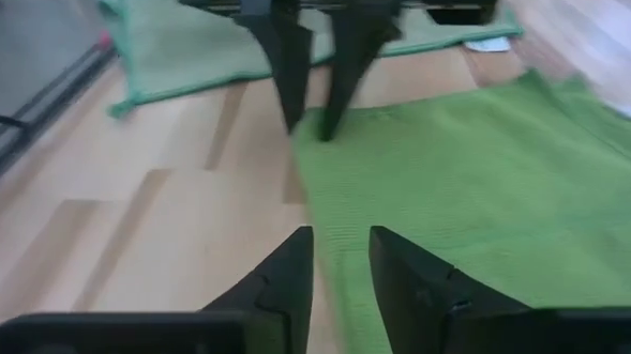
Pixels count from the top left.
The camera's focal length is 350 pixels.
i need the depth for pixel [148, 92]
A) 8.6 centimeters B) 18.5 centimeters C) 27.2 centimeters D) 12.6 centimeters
C) 27.2 centimeters
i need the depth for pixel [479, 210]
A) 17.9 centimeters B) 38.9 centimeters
A) 17.9 centimeters
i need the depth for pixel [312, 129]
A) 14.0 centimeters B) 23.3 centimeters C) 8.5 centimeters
B) 23.3 centimeters
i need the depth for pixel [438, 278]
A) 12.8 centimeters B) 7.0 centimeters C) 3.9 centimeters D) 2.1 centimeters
B) 7.0 centimeters
